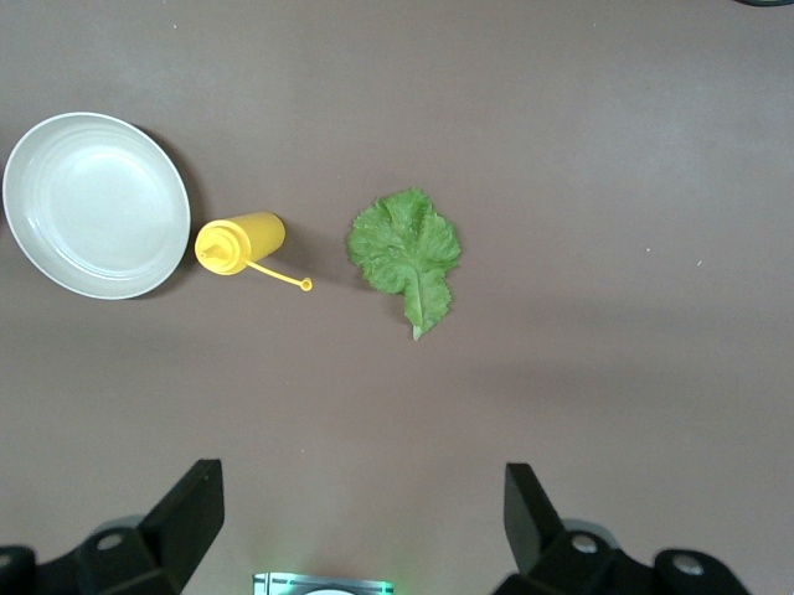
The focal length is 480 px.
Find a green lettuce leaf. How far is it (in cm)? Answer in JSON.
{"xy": [406, 248], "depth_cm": 53.0}
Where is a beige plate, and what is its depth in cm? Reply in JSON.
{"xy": [98, 205], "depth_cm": 53.1}
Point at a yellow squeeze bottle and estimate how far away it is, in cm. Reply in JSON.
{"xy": [242, 242], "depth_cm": 40.9}
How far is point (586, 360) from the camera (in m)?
0.583
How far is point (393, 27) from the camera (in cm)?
49.0
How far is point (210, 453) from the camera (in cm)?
61.4
